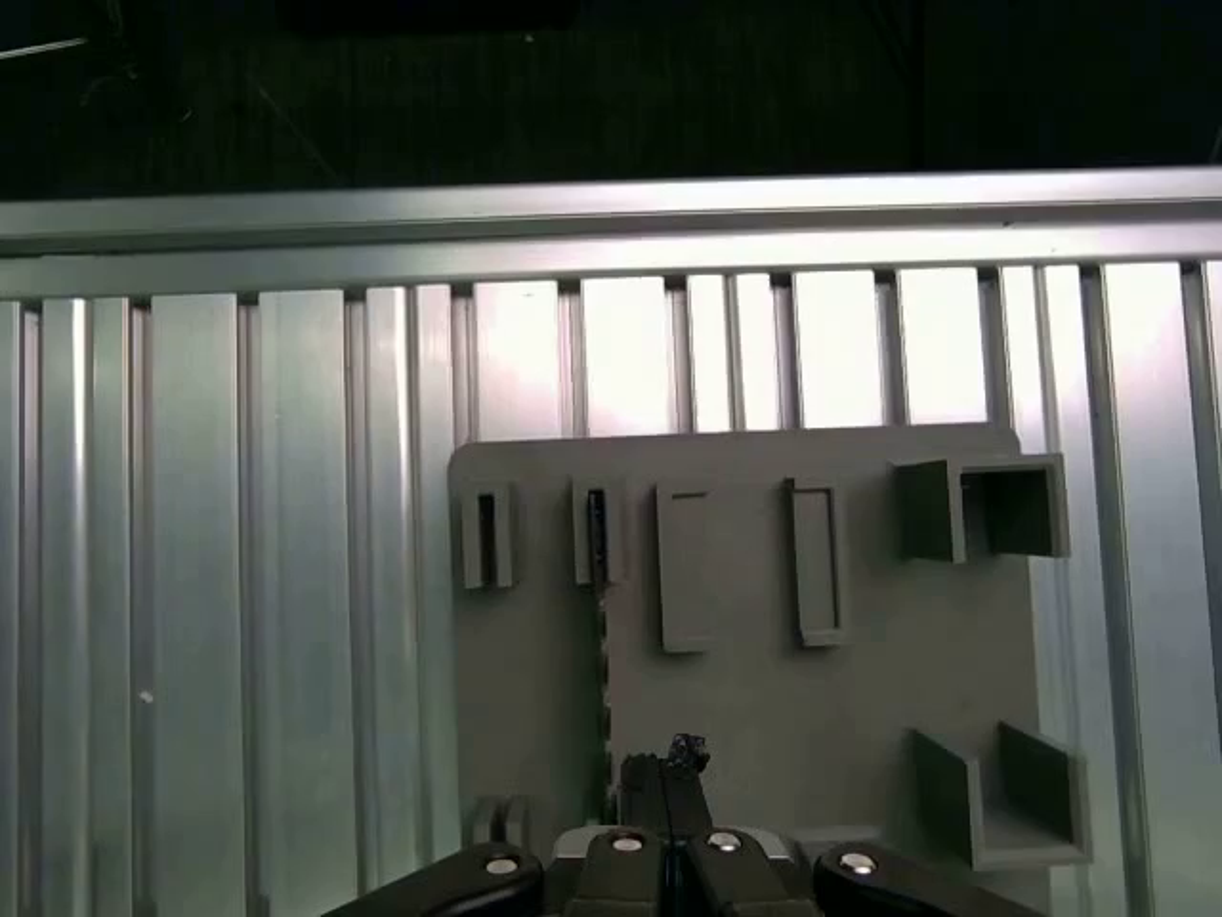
How much jaw opening does the grey moulded holder at (1016,812) require, in centimetres?
=> 5.3 cm
How far into the scene is the grey moulded holder at (1016,812), counting from the camera, in centimetres?
=> 25.2 cm
